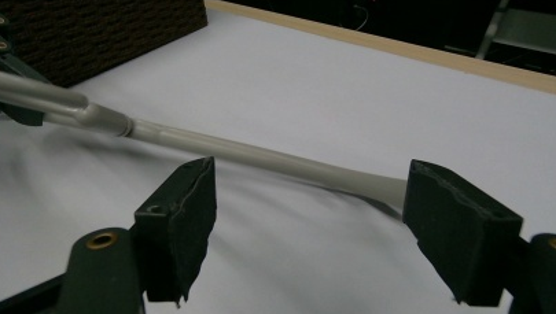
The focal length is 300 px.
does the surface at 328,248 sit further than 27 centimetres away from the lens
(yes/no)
No.
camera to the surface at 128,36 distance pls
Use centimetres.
Approx. 42.1 centimetres.
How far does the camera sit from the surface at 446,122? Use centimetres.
Approx. 29.8 centimetres.
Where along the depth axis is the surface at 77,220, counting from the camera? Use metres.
Approx. 0.240 metres.
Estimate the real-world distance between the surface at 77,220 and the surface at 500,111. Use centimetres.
Approx. 41.0 centimetres.
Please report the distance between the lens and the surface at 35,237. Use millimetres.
Approx. 231 millimetres.
